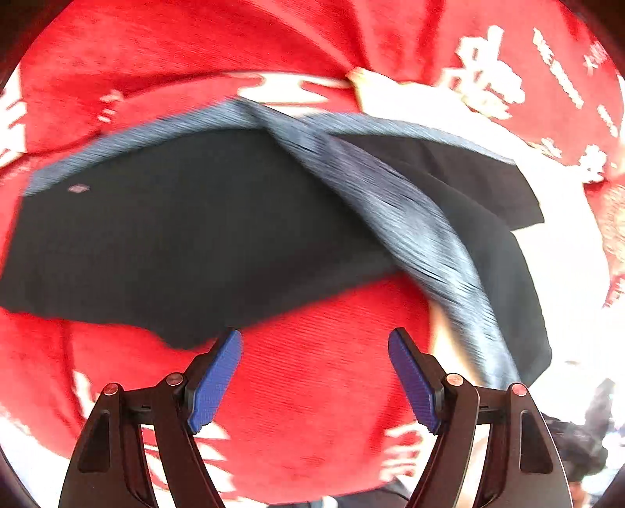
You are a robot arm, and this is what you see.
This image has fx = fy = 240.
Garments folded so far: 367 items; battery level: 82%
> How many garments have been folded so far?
So far, 367 items have been folded.
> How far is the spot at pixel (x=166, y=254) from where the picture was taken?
It's 0.147 metres away.
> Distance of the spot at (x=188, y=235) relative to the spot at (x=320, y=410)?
Estimated: 0.155 metres.
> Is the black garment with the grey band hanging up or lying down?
Lying down
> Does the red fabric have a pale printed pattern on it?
Yes, it does.
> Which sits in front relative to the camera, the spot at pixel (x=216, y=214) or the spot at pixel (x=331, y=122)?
The spot at pixel (x=216, y=214), by the look of it.
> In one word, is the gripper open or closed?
Open
